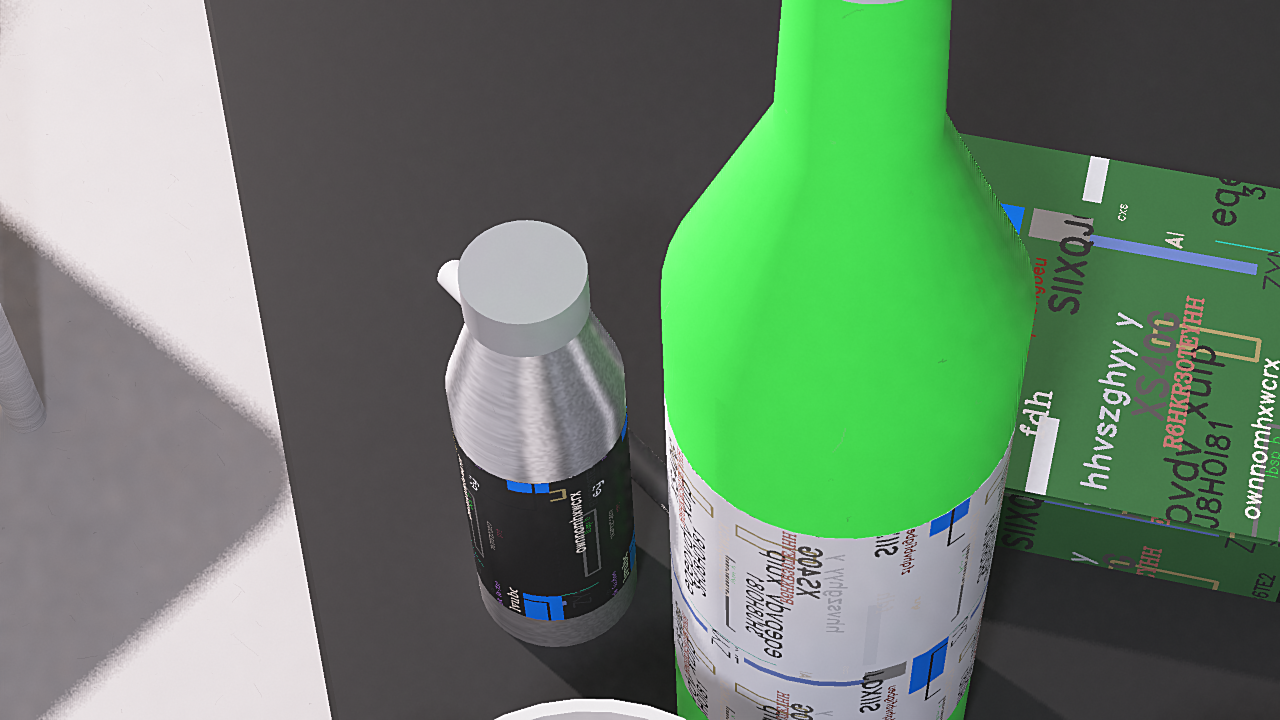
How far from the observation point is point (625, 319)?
2.337ft

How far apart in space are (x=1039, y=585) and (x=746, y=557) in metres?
0.170

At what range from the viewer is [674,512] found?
537mm

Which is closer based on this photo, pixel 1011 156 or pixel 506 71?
pixel 1011 156

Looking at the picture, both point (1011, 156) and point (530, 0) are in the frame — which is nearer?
point (1011, 156)

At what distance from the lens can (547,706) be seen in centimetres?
51.2

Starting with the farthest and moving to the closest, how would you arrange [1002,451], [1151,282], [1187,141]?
1. [1187,141]
2. [1151,282]
3. [1002,451]

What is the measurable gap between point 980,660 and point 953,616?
10.8cm

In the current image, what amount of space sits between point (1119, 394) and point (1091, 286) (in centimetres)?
3.7

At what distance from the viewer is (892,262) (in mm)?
443

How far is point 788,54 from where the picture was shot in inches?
16.51

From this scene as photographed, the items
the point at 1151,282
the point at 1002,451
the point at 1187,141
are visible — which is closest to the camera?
the point at 1002,451

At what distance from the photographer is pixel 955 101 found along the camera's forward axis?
75.8cm

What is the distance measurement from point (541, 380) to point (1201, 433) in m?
0.198

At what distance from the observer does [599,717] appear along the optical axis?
513 millimetres

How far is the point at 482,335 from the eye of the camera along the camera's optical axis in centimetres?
54.9

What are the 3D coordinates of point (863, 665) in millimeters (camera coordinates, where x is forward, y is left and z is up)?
(538, -50, -69)

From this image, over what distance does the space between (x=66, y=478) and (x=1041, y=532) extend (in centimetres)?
121.1

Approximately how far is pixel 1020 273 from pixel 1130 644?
0.203m

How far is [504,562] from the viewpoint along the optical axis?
0.618 meters

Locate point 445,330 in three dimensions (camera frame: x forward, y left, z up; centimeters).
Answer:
(71.2, 5.8, 0.9)

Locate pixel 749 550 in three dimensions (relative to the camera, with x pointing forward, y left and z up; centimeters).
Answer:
(50.8, -2.3, -4.1)
